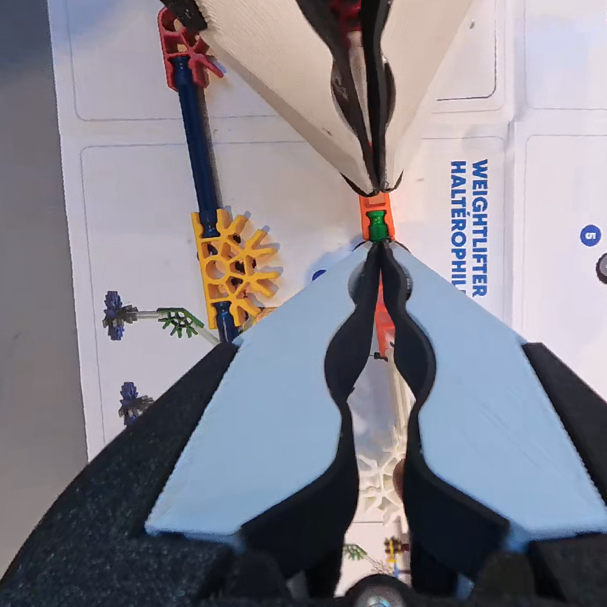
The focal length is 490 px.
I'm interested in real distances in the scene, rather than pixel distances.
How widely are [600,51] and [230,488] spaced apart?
160mm

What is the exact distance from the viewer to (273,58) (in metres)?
0.105

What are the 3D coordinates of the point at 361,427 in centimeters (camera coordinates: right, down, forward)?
(2.1, 4.3, 16.6)

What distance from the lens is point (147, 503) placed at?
0.233 ft

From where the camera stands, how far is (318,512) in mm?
70

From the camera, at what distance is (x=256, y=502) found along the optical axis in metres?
0.069

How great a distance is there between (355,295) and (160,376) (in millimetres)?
91

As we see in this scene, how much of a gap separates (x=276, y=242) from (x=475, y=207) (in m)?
0.066

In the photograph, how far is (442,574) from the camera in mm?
167

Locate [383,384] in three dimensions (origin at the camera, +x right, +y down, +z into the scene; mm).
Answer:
(29, 28, 164)

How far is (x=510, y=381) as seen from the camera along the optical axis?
0.082m

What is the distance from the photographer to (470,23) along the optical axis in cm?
14.4

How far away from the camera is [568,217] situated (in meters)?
0.145

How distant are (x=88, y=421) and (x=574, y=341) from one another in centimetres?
16.7

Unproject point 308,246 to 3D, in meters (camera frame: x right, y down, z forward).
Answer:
(0.003, -0.018, 0.162)

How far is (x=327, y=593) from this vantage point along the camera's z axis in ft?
0.565
